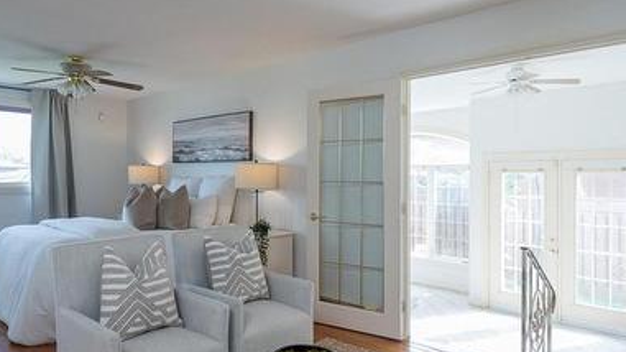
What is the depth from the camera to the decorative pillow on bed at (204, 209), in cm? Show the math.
Edges: (204, 197), (204, 228)
Real size across the view ≈ 32.0 cm
Apparent size = 228 - 197 = 31 px
Focal length ≈ 420 px
Depth = focal length * real size / apparent size = 420 * 32.0 / 31 = 433.5 cm
